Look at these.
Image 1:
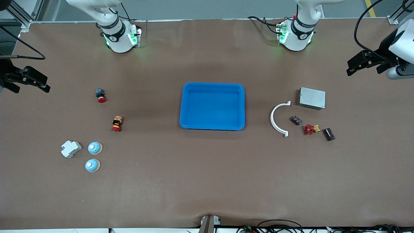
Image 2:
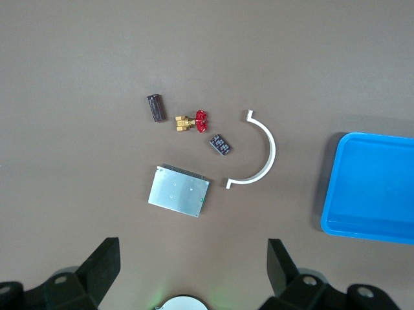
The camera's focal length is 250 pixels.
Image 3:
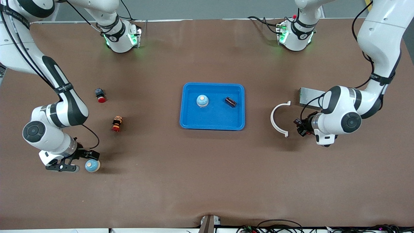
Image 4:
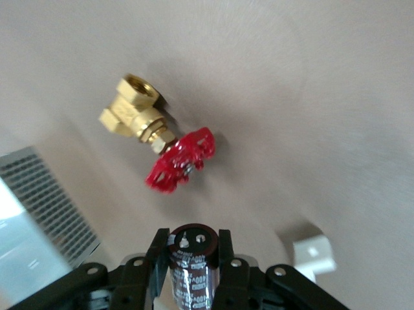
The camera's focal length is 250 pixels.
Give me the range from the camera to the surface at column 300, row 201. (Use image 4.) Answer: Around 179 millimetres.
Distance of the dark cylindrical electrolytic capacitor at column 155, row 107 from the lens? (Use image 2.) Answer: Around 586 millimetres.
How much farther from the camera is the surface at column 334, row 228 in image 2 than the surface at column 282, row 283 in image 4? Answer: 532 millimetres.
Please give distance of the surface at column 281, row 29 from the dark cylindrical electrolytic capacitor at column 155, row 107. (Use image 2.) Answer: Around 337 millimetres.
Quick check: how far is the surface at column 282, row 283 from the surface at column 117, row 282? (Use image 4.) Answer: Around 70 millimetres.
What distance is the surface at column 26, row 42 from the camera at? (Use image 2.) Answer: Around 584 millimetres.
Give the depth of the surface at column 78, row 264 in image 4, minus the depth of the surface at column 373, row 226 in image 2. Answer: -436 millimetres.
